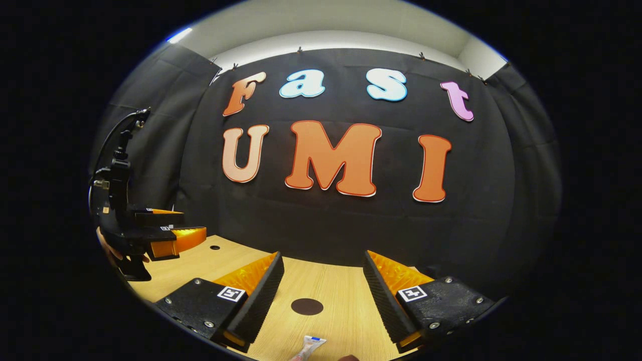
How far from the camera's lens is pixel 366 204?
0.59 meters

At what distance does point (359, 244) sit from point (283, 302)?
1.303ft

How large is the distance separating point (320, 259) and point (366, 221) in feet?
0.94

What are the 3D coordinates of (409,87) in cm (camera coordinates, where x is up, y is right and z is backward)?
(50.9, 39.4, -52.2)

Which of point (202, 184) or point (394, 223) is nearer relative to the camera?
point (394, 223)

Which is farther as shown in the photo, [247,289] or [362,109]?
[362,109]

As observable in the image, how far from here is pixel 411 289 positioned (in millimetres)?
66

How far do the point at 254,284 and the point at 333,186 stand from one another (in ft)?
1.76

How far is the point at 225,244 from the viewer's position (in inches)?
25.79

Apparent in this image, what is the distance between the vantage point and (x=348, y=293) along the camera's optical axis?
1.368ft

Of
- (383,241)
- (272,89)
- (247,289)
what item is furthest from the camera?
(272,89)

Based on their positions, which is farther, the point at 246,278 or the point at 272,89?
the point at 272,89

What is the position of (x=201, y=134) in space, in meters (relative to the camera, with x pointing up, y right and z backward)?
(0.339, -0.718, -0.685)

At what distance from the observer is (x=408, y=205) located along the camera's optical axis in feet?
1.81

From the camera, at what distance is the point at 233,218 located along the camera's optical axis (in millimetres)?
715

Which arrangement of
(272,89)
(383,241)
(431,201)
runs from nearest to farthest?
(431,201), (383,241), (272,89)

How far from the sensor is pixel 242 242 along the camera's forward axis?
711 mm

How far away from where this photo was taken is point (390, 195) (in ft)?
1.86

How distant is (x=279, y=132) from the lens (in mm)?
645

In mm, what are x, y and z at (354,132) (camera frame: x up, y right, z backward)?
(232, 120, -578)

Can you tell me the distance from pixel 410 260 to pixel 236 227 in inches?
34.03

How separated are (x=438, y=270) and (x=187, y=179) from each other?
57.31 inches

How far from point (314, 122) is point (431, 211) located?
0.63m
